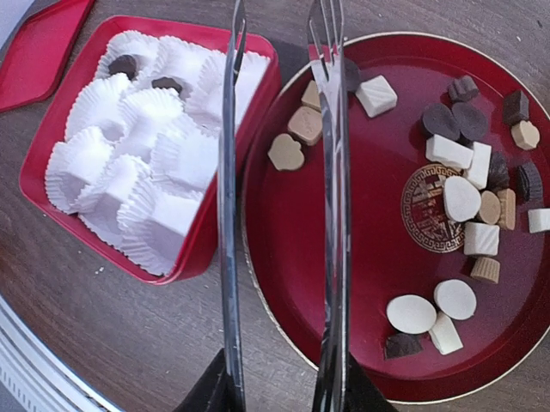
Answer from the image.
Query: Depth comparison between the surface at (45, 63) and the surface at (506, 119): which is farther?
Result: the surface at (45, 63)
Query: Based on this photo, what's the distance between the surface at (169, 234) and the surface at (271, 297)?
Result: 3.7 inches
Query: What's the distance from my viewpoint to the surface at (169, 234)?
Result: 8.7 inches
